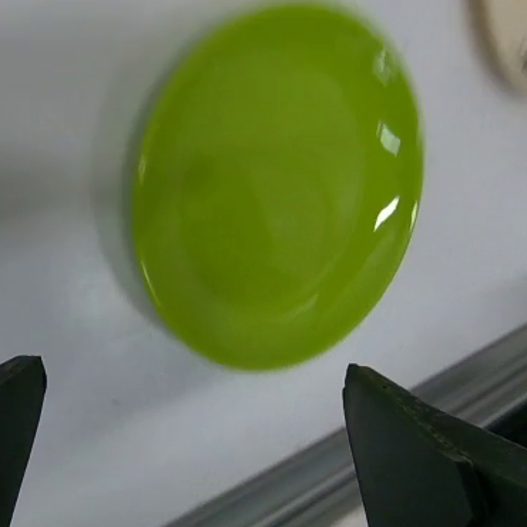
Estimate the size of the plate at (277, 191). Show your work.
Physical size: about 15.1 cm
Opposite edges: (250, 368), (305, 0)
Size in the image = sqrt((305 - 250)^2 + (368 - 0)^2) = 372 px
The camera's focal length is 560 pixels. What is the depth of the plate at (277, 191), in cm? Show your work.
Distance from the camera = focal length * physical size / size in the image = 560 * 15.1 / 372 = 22.7 cm
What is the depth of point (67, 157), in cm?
19.3
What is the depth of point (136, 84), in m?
0.198
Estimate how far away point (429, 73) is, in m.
0.274
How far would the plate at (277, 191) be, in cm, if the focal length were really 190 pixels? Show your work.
Distance from the camera = focal length * physical size / size in the image = 190 * 15.1 / 372 = 7.7 cm
